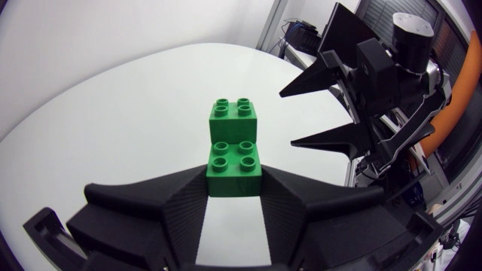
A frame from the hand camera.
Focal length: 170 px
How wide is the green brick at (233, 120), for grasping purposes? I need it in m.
0.031
